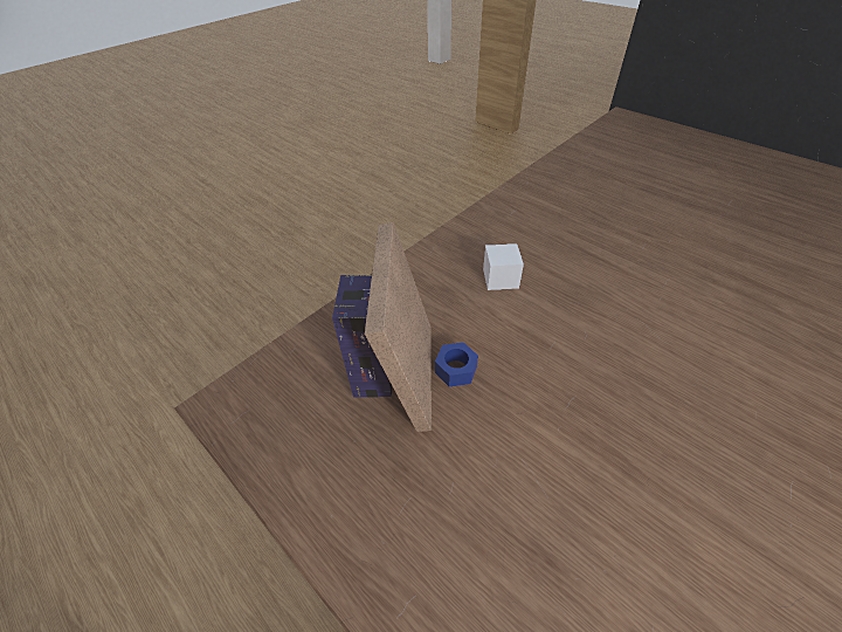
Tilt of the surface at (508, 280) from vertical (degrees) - 0 degrees
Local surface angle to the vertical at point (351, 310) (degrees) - 90 degrees
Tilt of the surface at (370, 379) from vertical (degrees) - 0 degrees
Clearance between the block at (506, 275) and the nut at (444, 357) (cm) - 10.5 centimetres
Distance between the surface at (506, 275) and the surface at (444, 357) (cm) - 14.0 centimetres
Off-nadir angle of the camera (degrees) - 43 degrees
